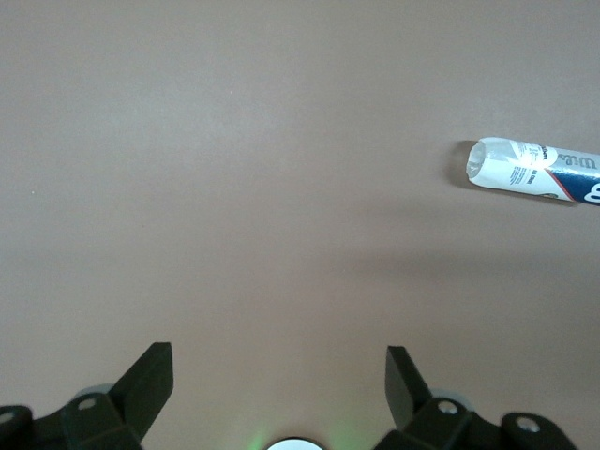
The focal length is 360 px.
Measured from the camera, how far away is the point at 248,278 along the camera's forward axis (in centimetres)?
63.5

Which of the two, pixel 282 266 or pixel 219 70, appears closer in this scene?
pixel 219 70

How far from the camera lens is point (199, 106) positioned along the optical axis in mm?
580

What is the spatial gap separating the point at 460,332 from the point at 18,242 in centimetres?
79.8

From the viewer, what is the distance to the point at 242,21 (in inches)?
21.78

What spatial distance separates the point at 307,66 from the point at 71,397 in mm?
741

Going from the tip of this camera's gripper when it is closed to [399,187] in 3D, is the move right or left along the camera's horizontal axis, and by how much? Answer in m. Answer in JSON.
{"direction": "right", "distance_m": 0.170}

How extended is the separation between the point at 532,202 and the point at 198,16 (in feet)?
2.014

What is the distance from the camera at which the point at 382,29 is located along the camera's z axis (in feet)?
1.813

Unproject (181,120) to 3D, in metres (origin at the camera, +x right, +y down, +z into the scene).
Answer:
(-0.196, -0.175, 0.584)

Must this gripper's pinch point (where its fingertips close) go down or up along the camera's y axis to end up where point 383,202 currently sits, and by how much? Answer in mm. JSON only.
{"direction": "up", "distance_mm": 107}

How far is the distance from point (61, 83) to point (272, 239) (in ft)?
1.380

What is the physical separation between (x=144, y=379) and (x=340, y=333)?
55.9cm

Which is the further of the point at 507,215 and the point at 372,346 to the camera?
the point at 372,346

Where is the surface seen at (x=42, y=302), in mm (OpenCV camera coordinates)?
(-471, 133, 651)

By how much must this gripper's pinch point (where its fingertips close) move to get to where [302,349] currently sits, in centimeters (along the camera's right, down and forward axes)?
(0.9, 15.6, 49.6)

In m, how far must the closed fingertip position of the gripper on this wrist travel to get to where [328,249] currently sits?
0.463

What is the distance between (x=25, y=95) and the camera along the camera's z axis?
1.909 feet

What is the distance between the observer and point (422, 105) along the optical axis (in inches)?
22.59

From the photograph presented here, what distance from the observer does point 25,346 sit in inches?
26.32

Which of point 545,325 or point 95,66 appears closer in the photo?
point 95,66

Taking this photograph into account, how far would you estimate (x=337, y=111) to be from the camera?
1.894 ft

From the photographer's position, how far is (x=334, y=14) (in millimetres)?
549

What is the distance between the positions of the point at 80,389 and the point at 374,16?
2.740 ft

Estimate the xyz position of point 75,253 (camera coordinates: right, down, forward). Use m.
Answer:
(-0.399, 0.043, 0.632)
